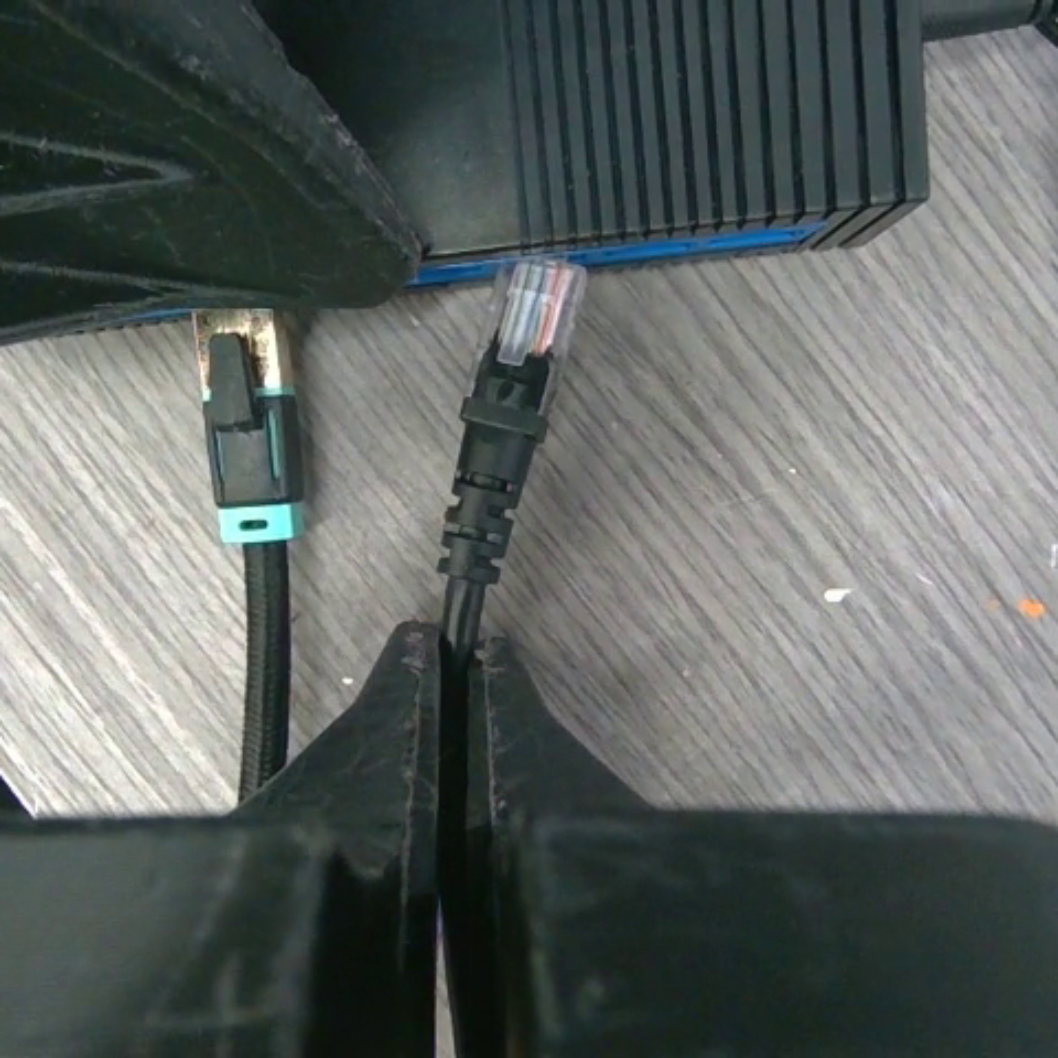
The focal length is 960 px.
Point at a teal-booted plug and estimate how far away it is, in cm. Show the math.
Position in the image: (245, 358)
Edges: (207, 430), (297, 419)
Size in pixels = √((297 − 207)² + (430 − 419)²) = 91 px
Physical size ≈ 1.3 cm
Depth = focal length × physical size ÷ size in pixels = 960 × 1.3 ÷ 91 = 13.7 cm
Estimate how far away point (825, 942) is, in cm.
3.2
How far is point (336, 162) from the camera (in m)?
0.095
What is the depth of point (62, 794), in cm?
15.7
